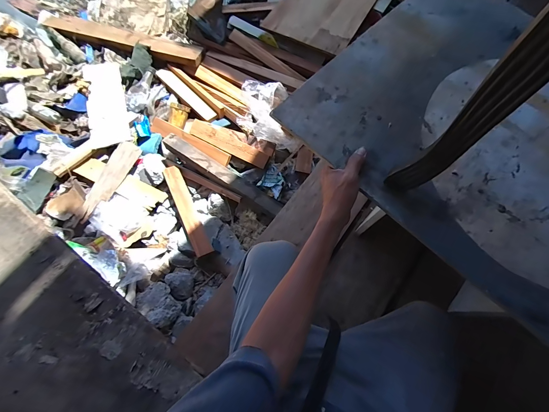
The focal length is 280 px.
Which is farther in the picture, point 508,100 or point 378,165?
point 378,165

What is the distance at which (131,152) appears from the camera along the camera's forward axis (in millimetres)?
1002

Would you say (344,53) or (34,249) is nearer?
(34,249)

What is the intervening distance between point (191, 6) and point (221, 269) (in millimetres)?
1127

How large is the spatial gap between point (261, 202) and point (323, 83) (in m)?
0.466

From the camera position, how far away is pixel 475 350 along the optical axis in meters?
0.793

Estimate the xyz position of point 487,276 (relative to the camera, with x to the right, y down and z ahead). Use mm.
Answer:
(324, 107, 422)

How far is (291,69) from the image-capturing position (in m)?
1.166

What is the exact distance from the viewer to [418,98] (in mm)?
528

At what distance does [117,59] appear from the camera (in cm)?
116.2

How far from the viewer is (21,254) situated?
47.9 centimetres

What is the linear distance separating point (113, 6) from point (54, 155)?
78.5cm

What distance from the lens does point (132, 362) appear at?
0.434 metres

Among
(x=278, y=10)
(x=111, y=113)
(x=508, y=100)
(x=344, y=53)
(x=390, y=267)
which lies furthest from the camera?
(x=278, y=10)

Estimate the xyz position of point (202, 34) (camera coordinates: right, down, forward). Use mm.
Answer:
(-320, -757, 1226)

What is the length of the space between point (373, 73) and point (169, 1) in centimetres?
121.5

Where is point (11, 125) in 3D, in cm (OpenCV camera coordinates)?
(-98.6, -30.3, 103.9)

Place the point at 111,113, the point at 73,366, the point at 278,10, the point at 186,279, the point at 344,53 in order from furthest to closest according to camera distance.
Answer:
the point at 278,10 > the point at 111,113 > the point at 186,279 > the point at 344,53 > the point at 73,366

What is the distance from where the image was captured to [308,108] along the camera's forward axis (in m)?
0.509

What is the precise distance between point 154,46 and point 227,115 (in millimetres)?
448

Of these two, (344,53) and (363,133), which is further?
(344,53)

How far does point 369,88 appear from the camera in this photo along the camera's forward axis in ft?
1.729

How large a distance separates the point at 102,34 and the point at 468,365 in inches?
70.05
